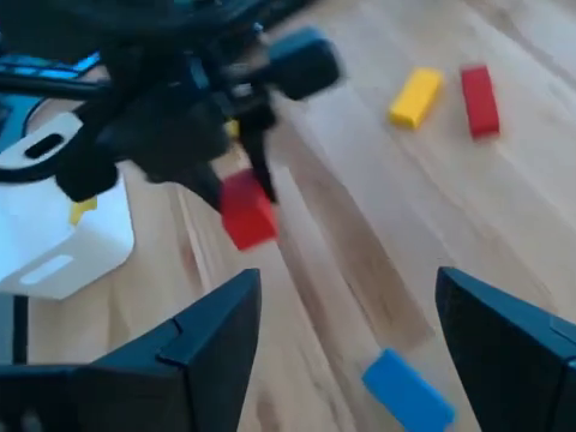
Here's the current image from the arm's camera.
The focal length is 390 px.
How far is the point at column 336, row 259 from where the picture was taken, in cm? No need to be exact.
about 36 cm
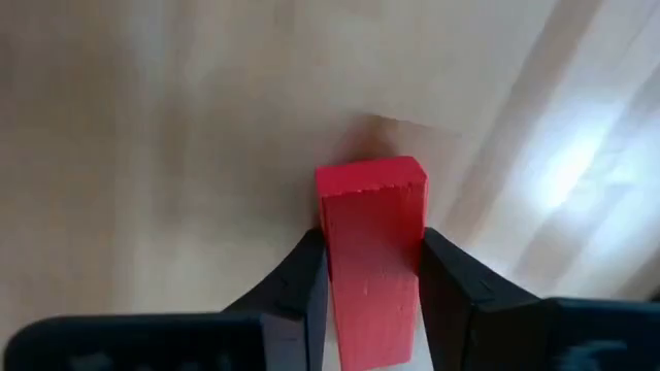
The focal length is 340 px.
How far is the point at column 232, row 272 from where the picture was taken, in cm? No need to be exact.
about 12 cm
